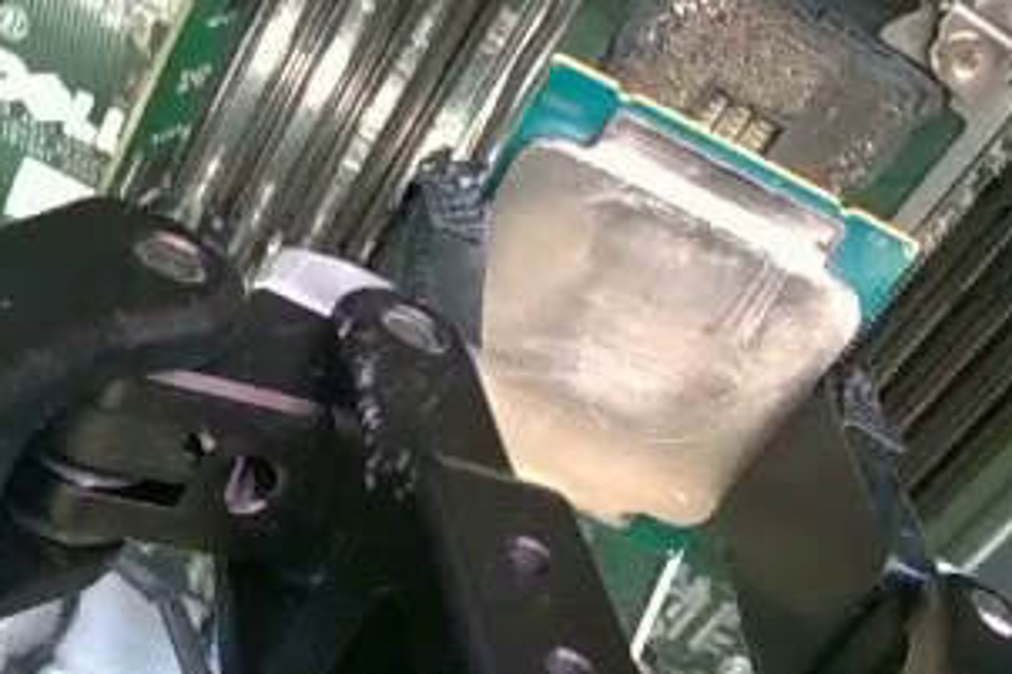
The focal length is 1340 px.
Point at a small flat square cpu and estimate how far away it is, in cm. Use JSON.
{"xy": [651, 313], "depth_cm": 14.0}
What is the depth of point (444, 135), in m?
0.22
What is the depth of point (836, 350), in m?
0.14
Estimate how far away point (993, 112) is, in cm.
21.8
